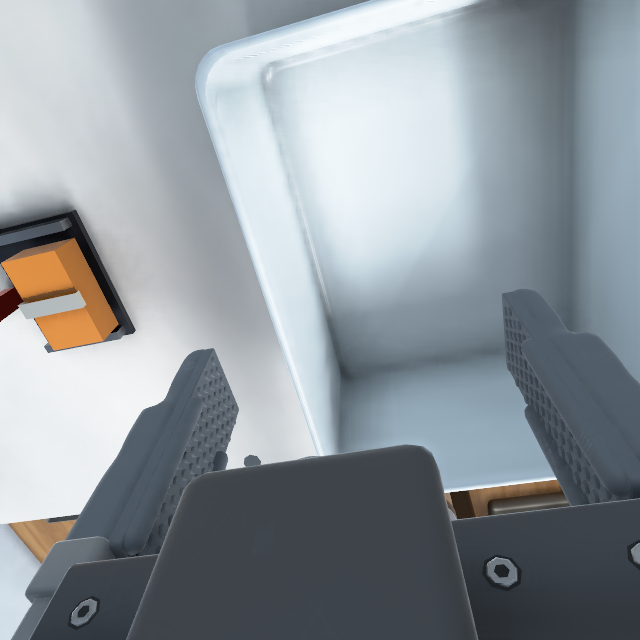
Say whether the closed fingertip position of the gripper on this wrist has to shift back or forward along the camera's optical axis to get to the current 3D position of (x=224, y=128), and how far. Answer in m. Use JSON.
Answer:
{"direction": "forward", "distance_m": 0.040}

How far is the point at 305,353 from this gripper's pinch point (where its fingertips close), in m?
0.12

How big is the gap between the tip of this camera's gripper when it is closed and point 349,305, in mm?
218

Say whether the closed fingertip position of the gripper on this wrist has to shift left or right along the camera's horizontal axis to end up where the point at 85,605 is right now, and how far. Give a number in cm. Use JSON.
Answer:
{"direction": "left", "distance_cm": 4.9}

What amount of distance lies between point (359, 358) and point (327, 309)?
55 millimetres

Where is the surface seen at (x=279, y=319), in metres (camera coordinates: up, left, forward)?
(0.000, 0.020, 0.233)

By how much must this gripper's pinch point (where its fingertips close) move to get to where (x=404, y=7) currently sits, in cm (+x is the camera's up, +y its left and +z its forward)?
(12.6, -1.8, 1.2)

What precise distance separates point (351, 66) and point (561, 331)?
24.2cm

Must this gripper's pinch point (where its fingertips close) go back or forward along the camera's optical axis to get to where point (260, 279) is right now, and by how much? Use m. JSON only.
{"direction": "forward", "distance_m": 0.065}

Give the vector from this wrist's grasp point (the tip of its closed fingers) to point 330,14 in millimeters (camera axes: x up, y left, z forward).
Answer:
(124, 9, 12)

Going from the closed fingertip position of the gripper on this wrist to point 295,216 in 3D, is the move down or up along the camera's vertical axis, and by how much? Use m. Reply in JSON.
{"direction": "up", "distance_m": 0.086}

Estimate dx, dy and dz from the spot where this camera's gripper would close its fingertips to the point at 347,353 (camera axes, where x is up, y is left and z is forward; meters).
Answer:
(-0.017, -0.010, 0.239)

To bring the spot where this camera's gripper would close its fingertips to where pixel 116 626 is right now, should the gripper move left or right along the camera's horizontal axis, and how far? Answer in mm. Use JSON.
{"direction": "left", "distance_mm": 43}

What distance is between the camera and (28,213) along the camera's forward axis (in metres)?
0.36

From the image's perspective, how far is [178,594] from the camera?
0.04 metres

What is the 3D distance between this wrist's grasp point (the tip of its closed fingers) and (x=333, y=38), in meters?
0.17

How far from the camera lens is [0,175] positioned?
0.35 meters

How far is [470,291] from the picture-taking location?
1.188ft

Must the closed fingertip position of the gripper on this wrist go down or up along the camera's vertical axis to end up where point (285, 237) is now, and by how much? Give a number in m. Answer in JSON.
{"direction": "up", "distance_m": 0.062}

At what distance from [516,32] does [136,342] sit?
0.37 meters
